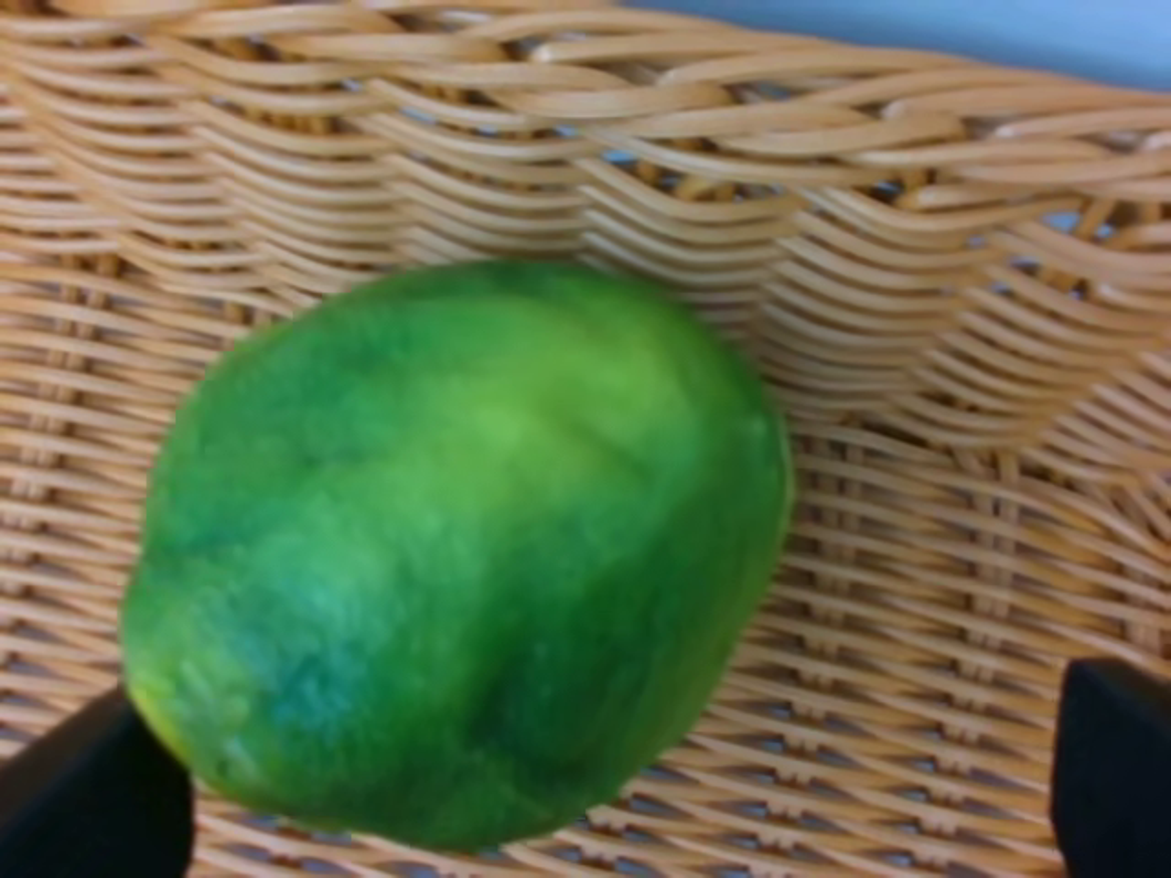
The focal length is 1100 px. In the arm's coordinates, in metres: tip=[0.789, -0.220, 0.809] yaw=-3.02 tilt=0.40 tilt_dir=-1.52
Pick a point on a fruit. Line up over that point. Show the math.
Fruit: pixel (458, 547)
Going straight down, the gripper lands at: (626, 729)
Error right in the picture ≈ -0.018 m
Error up in the picture ≈ 0.021 m
Picture right, in the arm's axes = (cos(yaw), sin(yaw)) = (cos(-3.02), sin(-3.02)) = (-0.993, -0.121)
Picture up, in the arm's axes = (-sin(yaw), cos(yaw)) = (0.121, -0.993)
Move = error right · picture right + error up · picture up = -0.018 · (-0.993, -0.121) + 0.021 · (0.121, -0.993) = (0.020, -0.019) m
Goal = tip + move = (0.789, -0.220) + (0.020, -0.019) = (0.809, -0.239) m
Length of the move = √(0.020² + (-0.019)²) = 0.028 m
Lined up to begin with (within 0.02 m)? 0.028 ≥ 0.02, so no
